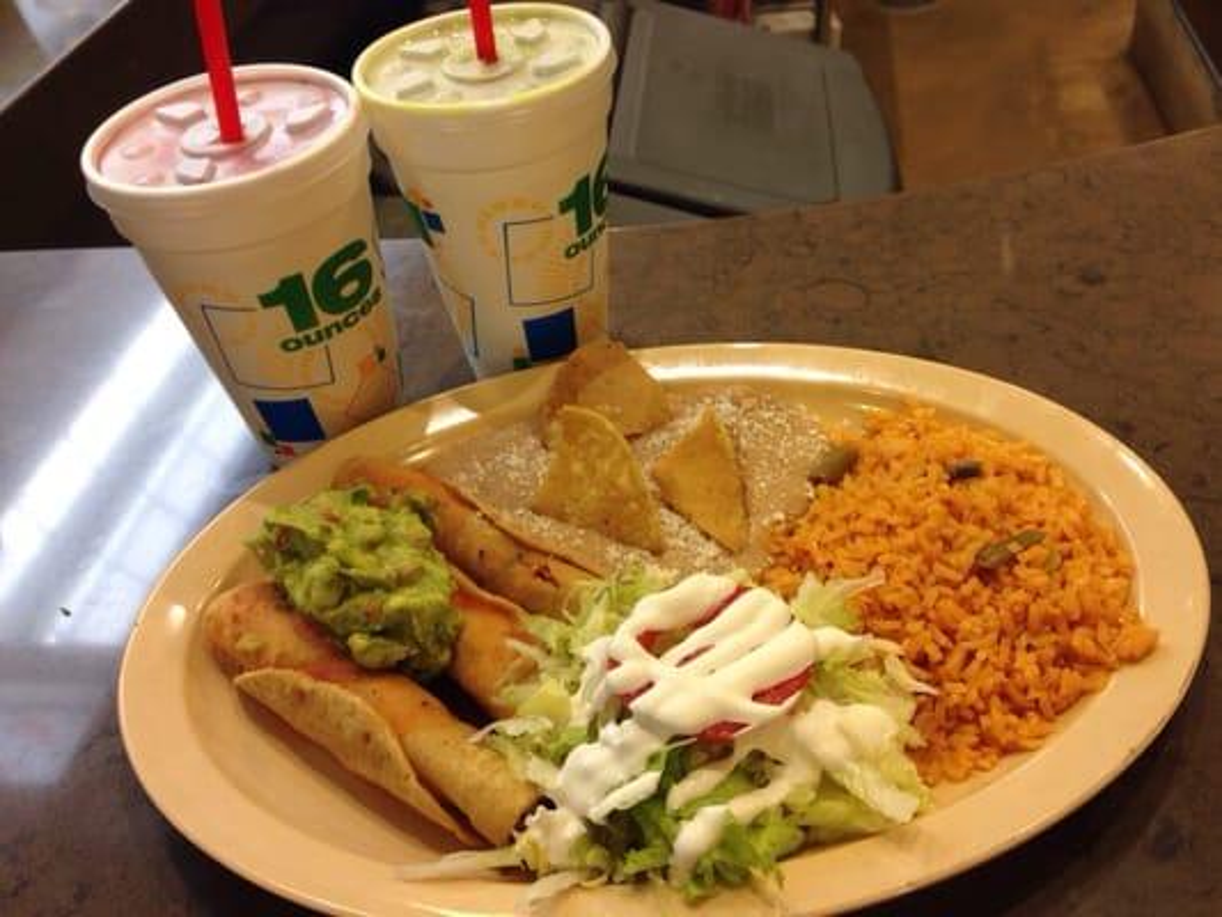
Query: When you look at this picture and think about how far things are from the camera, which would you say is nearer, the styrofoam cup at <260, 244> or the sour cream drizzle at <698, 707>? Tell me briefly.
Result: The sour cream drizzle is closer to the camera.
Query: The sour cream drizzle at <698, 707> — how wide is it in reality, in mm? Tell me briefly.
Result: Around 65 millimetres, I'd say.
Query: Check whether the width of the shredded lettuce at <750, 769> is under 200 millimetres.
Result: yes
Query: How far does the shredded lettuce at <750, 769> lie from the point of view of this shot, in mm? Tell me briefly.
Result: Approximately 493 millimetres.
